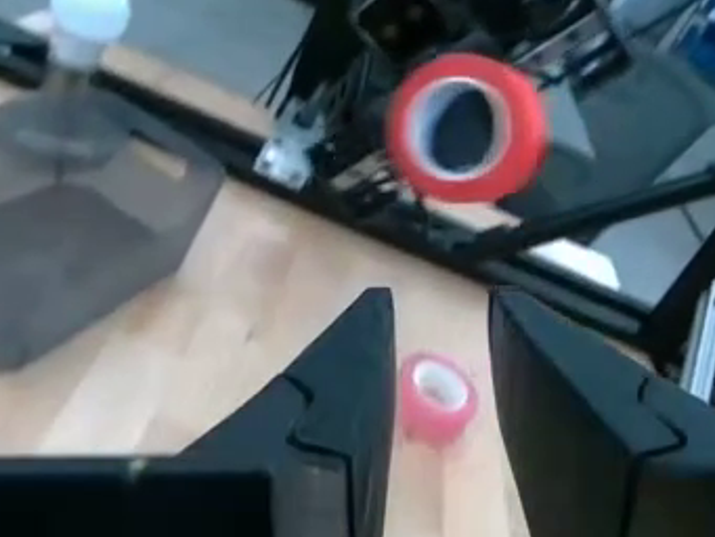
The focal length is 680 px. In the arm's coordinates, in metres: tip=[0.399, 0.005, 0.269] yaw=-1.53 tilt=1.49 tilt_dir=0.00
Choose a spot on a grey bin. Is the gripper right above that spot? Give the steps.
Grey bin: at (17, 235)
Spot straight below the gripper: below the picture
Gap right in the picture ≈ -0.171 m
Gap up in the picture ≈ 0.314 m
Picture right, in the arm's axes = (cos(yaw), sin(yaw)) = (cos(-1.53), sin(-1.53)) = (0.041, -0.999)
Picture up, in the arm's axes = (-sin(yaw), cos(yaw)) = (0.999, 0.041)
Move = gap right × picture right + gap up × picture up = -0.171 × (0.041, -0.999) + 0.314 × (0.999, 0.041) = (0.307, 0.184) m
Goal = tip + move = (0.399, 0.005) + (0.307, 0.184) = (0.706, 0.189) m
Distance to move = √(0.307² + 0.184²) = 0.358 m
Lined up (within 0.02 m)? 0.358 ≥ 0.02, so no
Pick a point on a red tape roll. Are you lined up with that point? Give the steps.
Red tape roll: at (460, 72)
Spot straight below the gripper: below the picture
Gap right in the picture ≈ 0.027 m
Gap up in the picture ≈ 0.182 m
Picture right, in the arm's axes = (cos(yaw), sin(yaw)) = (cos(-1.53), sin(-1.53)) = (0.041, -0.999)
Picture up, in the arm's axes = (-sin(yaw), cos(yaw)) = (0.999, 0.041)
Move = gap right × picture right + gap up × picture up = 0.027 × (0.041, -0.999) + 0.182 × (0.999, 0.041) = (0.183, -0.020) m
Goal = tip + move = (0.399, 0.005) + (0.183, -0.020) = (0.582, -0.015) m
Distance to move = √(0.183² + (-0.020)²) = 0.184 m
Lined up (within 0.02 m)? 0.184 ≥ 0.02, so no
